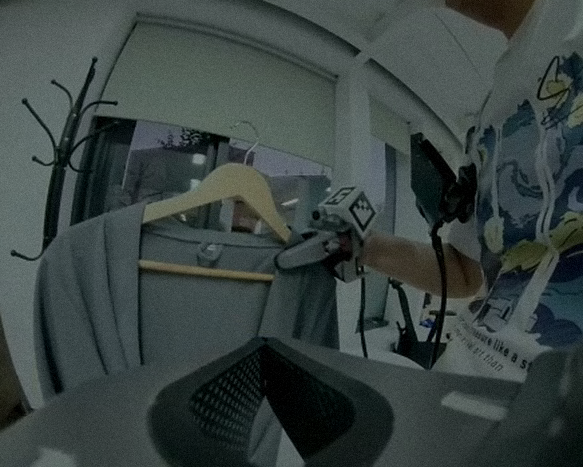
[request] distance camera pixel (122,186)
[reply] About 86.3 cm
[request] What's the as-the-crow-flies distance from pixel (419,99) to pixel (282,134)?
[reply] About 153.1 cm
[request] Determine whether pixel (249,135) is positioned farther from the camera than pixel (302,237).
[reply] Yes
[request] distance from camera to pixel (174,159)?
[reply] About 98.0 cm
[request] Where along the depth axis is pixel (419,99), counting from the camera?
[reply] About 161.6 cm
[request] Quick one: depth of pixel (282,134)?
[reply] About 115.2 cm
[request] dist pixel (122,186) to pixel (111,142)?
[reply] About 27.1 cm
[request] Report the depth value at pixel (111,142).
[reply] About 81.3 cm
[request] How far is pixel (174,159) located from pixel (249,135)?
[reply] About 44.2 cm
